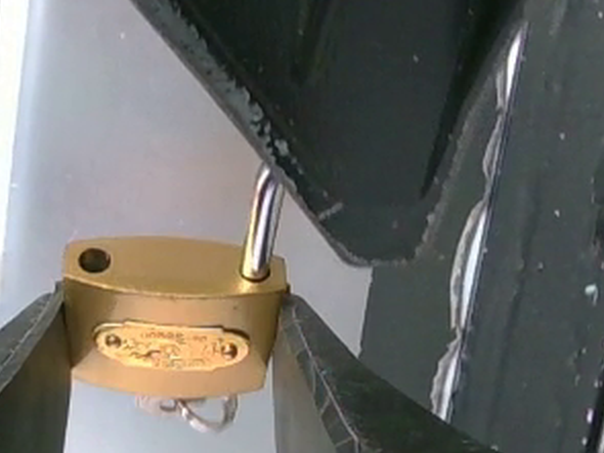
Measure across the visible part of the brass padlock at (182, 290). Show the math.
Actual size ≈ 3.6 cm
Edge pixels: (67, 301), (285, 282)
Apparent size = √((285 - 67)² + (301 - 282)²) = 219 px
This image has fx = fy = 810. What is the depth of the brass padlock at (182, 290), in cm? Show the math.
Distance = focal length × actual size / apparent size = 810 × 3.6 / 219 = 13.3 cm
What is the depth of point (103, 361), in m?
0.14
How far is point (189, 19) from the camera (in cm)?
8.6
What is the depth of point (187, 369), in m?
0.14
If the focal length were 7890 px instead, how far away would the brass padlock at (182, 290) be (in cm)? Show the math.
Distance = focal length × actual size / apparent size = 7890 × 3.6 / 219 = 129.7 cm
